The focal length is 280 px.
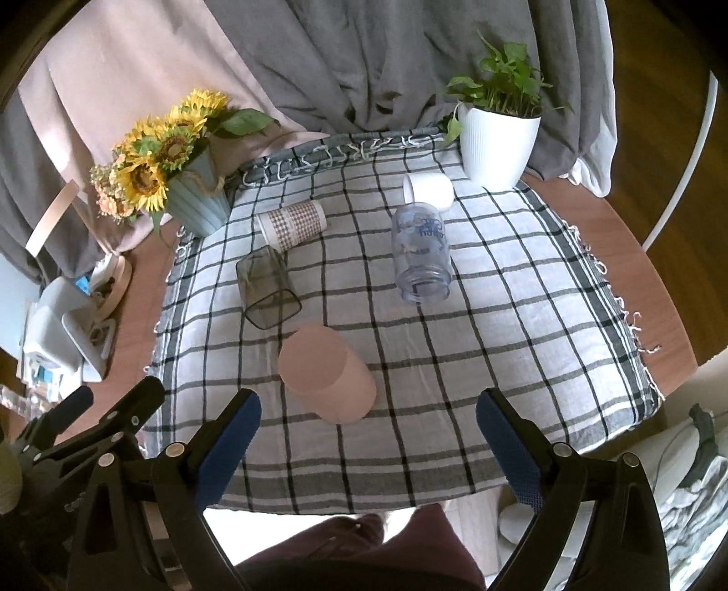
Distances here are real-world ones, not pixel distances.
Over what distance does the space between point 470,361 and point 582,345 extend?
15.5cm

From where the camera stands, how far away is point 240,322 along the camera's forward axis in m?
0.362

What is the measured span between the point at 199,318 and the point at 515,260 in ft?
1.545

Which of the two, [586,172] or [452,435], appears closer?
[452,435]

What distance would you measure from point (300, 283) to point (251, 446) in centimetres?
22.2

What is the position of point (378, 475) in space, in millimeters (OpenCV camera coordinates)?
(11, 162, 246)

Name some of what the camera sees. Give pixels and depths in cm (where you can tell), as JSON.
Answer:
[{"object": "patterned paper cup", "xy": [294, 225], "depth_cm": 37.3}, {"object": "smoky grey cup", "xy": [269, 291], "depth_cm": 30.9}, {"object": "pink cup", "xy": [326, 375], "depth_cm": 19.9}, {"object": "clear printed cup", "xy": [421, 252]}, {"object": "checked cloth", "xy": [478, 318], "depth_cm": 31.5}, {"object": "white cup", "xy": [428, 189], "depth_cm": 36.0}]

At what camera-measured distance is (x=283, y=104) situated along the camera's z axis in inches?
18.04

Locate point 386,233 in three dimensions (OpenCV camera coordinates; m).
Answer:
(0.027, -0.116, 0.401)

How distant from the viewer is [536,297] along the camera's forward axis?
315 millimetres

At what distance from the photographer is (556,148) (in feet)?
1.235

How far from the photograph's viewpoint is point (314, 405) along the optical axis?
21.5 cm

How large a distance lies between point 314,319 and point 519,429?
296 mm

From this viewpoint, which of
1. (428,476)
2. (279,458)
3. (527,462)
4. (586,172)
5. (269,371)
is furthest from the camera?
(586,172)

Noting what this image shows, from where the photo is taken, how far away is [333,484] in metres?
0.247

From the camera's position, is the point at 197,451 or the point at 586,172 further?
the point at 586,172

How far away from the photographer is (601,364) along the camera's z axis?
255 millimetres

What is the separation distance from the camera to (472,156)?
1.304ft
